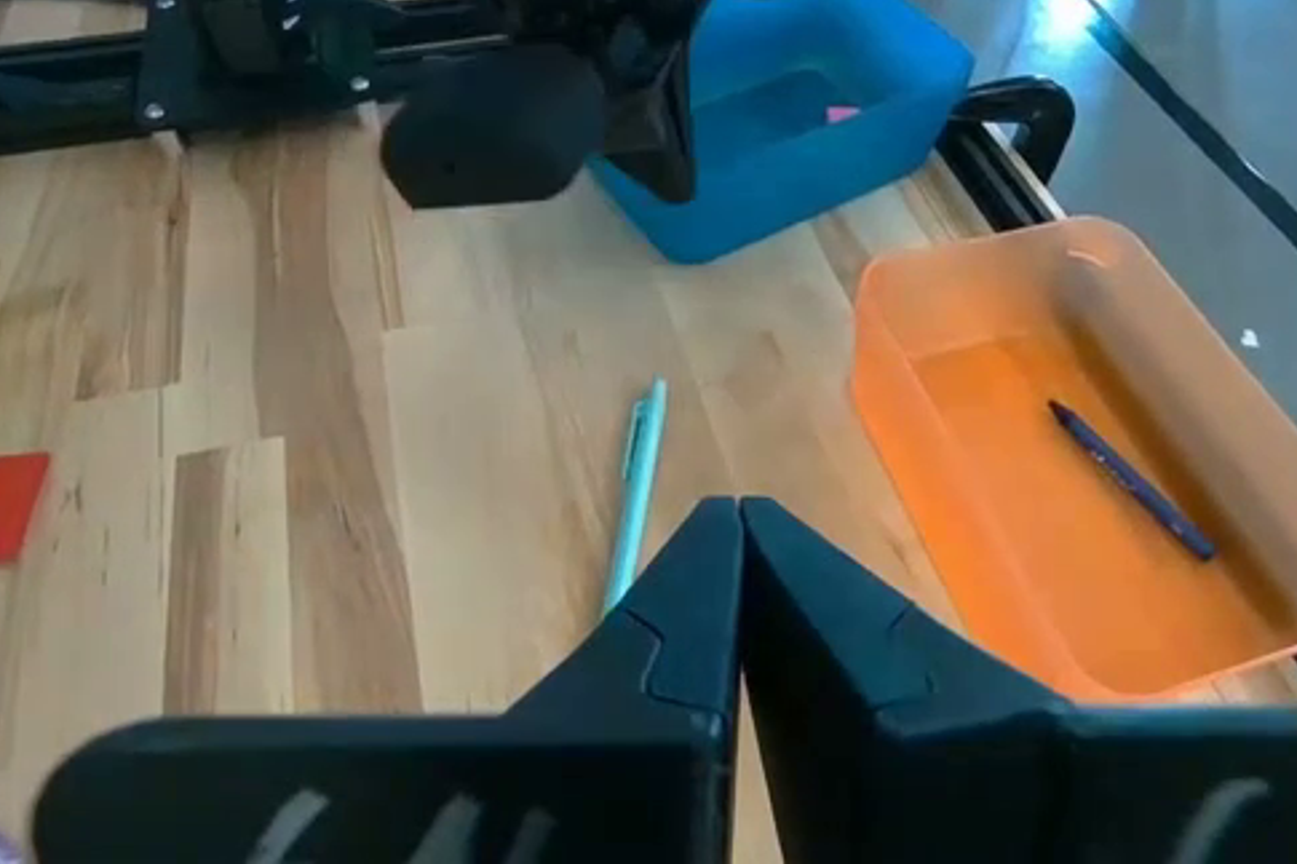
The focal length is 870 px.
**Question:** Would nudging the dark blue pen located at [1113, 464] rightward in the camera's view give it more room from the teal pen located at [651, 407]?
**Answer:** Yes.

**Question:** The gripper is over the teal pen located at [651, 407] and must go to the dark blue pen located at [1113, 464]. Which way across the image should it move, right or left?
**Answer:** Right.

